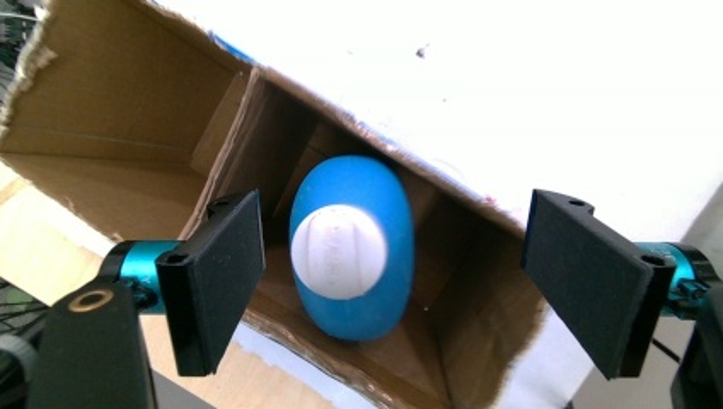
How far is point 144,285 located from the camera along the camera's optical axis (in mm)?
73

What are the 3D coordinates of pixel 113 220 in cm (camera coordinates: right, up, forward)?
(-11.7, -0.8, 17.4)

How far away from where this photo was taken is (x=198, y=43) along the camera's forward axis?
230 millimetres

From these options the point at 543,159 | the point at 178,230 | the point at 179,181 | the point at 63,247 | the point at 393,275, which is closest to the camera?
the point at 393,275

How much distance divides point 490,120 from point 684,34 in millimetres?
156

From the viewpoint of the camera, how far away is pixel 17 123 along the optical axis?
0.561 ft

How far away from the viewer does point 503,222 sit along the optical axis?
14.9 centimetres

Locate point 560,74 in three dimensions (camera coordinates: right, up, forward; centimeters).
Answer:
(15.9, 10.3, 29.2)

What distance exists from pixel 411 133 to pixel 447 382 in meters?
0.189

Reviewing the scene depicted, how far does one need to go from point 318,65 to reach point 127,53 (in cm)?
14.5

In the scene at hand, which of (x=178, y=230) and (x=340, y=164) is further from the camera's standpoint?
(x=178, y=230)

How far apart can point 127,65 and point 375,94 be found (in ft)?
0.580

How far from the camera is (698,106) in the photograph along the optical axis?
0.283 meters

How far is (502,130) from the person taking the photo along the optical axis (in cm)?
29.9

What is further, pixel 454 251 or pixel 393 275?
pixel 454 251

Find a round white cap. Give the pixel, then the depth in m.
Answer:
[338,251], 0.121 m

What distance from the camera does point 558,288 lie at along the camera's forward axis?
0.301 ft

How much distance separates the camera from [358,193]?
0.139 m
